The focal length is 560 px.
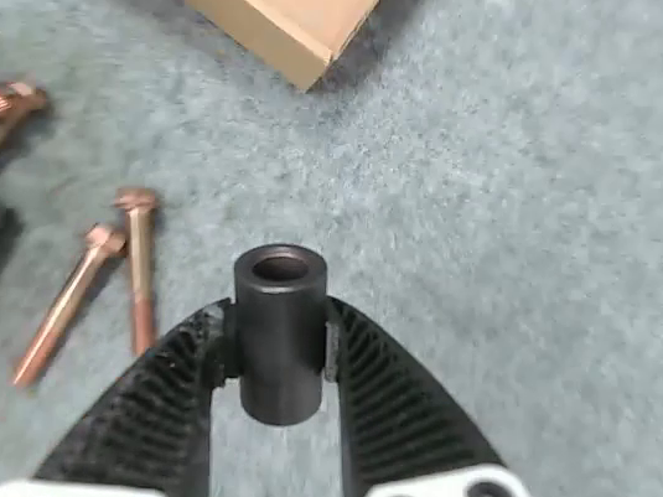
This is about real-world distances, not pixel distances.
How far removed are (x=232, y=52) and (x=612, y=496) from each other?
0.310m

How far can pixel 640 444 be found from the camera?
32.4cm

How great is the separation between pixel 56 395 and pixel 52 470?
0.569 ft

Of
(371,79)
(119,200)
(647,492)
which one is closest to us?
(119,200)

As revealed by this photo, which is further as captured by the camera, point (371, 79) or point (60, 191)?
point (371, 79)

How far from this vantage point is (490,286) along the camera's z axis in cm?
29.8

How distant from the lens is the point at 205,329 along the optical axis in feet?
0.388

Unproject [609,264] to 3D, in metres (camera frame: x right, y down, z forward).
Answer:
(0.155, 0.009, 0.321)

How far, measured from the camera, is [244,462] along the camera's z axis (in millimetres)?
257

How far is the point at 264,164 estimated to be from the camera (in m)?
0.263

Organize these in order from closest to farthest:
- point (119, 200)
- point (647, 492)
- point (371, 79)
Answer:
point (119, 200) → point (371, 79) → point (647, 492)

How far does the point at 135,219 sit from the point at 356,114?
117 millimetres

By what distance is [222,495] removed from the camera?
0.833ft

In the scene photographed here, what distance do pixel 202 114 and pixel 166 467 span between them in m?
0.198

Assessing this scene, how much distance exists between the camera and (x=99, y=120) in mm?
242

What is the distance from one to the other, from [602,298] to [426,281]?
4.24 inches

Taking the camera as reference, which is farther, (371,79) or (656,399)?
(656,399)

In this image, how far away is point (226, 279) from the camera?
256mm

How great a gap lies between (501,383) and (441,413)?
219mm

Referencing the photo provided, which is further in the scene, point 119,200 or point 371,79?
point 371,79

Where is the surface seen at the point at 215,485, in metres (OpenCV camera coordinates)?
(-0.052, 0.106, 0.253)

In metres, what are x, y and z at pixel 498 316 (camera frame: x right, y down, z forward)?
(0.088, 0.036, 0.300)

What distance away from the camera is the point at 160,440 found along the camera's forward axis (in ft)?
0.290
